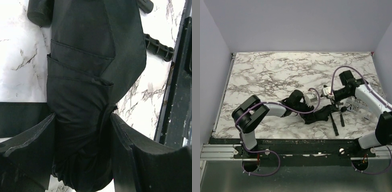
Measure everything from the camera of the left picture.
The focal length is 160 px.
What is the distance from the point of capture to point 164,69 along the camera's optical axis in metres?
0.237

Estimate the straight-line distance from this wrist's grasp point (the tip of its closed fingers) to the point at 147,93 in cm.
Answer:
10.8

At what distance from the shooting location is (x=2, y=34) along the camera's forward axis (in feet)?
0.415

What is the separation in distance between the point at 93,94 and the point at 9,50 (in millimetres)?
83

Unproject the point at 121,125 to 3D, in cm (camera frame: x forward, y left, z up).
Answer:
(10.9, -1.7, -2.1)

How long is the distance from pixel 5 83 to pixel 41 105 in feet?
0.113

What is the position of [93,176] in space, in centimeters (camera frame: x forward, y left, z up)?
(11.9, 0.2, -6.2)

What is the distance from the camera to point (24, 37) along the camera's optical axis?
5.33 inches

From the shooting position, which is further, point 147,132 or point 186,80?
point 186,80

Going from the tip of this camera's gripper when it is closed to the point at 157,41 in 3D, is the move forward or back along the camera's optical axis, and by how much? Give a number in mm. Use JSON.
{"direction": "forward", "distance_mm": 69}

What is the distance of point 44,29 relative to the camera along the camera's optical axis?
145 millimetres

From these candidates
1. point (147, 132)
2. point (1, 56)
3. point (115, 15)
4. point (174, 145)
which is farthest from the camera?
point (174, 145)

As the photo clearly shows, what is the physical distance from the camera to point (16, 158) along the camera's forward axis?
6.4 cm

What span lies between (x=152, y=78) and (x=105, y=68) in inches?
5.44

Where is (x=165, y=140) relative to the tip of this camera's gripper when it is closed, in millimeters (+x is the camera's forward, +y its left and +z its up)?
(85, -114, -45)

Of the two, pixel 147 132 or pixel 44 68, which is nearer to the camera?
pixel 44 68

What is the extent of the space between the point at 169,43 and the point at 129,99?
0.124 metres

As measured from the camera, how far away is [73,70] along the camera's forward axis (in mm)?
111

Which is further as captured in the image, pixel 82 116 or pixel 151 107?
pixel 151 107

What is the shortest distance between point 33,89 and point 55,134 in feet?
0.148

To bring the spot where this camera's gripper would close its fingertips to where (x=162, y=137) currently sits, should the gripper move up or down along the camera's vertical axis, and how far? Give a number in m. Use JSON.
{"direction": "down", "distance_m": 0.040}

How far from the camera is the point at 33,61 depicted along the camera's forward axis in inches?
5.46

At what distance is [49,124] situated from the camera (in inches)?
4.52

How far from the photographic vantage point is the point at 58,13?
0.374 ft

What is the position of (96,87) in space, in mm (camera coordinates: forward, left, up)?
(109, 0, 6)

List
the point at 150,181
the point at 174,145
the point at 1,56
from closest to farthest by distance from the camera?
the point at 150,181 < the point at 1,56 < the point at 174,145
